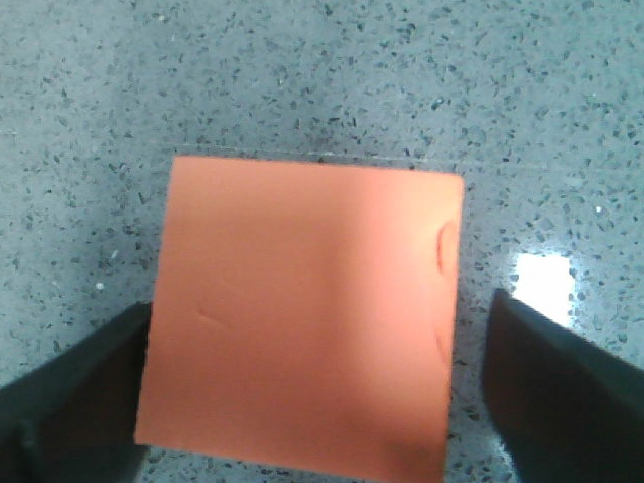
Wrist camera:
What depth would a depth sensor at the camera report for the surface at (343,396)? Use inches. 3.8 inches
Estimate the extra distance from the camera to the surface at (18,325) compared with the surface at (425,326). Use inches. 3.1 inches
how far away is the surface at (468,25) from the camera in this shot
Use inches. 6.2 inches
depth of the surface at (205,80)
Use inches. 6.7 inches
